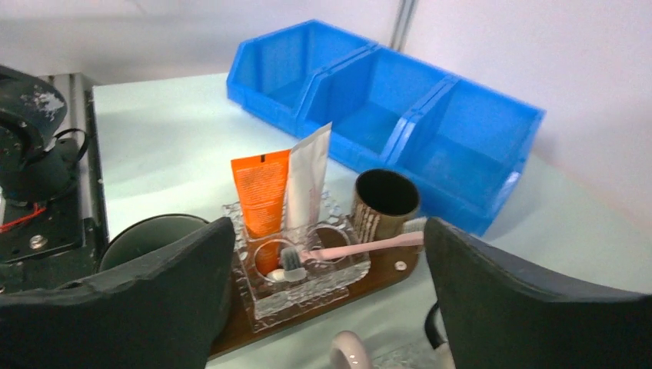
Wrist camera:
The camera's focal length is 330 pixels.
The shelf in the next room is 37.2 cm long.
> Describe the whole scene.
A pale table holds a clear holder with an orange tube and a white tube standing in it, and a pink-handled brush lying across it. Dark cup-like containers are nearby, and a row of three blue bins sits behind. Black gripper fingers reach in from the bottom, and some dark equipment with a red wire is at the left.
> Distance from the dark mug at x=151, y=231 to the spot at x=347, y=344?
7 inches.
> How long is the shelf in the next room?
The shelf in the next room is 37.2 cm long.
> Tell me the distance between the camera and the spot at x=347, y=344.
10 inches.
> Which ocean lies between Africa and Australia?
The Indian Ocean
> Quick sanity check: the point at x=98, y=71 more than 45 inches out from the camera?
No.
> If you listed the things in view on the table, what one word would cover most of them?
Containers
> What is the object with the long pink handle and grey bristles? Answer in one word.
Brush
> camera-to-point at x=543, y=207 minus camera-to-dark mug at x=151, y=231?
9 inches.
